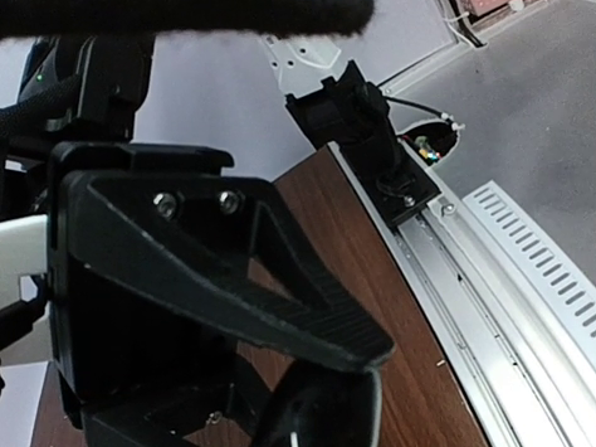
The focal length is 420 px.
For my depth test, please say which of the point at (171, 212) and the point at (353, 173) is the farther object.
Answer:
The point at (353, 173) is deeper.
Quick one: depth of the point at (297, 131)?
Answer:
The point at (297, 131) sits about 69.0 centimetres away.
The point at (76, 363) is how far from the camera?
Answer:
Close to 10.5 centimetres.
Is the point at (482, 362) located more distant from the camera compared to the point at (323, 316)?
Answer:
yes
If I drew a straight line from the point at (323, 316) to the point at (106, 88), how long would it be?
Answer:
Estimated: 15.2 centimetres.
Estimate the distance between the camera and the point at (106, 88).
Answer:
The depth is 17.5 centimetres.
